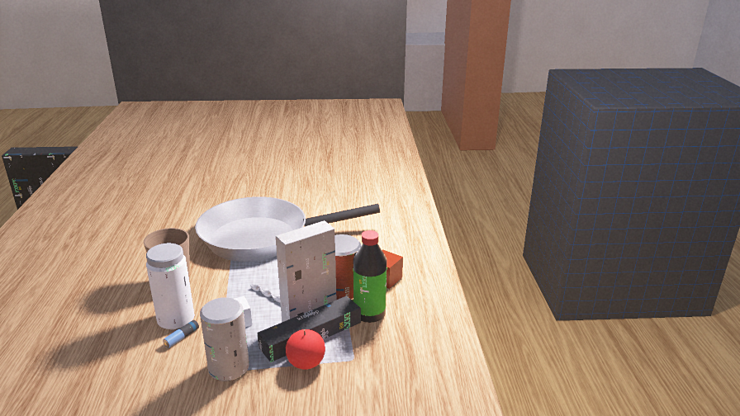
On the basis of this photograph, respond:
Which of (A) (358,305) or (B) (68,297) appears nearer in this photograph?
(A) (358,305)

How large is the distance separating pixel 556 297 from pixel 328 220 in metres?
1.104

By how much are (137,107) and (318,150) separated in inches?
30.38

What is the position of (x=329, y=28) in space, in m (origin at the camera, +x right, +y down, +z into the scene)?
(-0.140, -0.629, 2.170)

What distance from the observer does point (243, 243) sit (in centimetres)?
136.3

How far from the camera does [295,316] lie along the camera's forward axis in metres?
1.091

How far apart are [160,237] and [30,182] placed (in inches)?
65.12

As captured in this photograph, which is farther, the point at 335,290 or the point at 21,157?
the point at 21,157

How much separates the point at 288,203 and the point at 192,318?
411 mm

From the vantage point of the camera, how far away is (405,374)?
101.0 cm

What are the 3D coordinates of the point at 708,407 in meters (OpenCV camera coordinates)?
(0.985, 0.581, 1.806)

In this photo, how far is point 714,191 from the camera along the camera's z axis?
6.388 ft

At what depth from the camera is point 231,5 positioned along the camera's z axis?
2.116 m

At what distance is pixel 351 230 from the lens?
1.426m

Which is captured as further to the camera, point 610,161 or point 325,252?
point 610,161

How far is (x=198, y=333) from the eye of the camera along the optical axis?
1099 mm

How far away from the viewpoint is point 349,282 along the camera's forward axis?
1163 mm
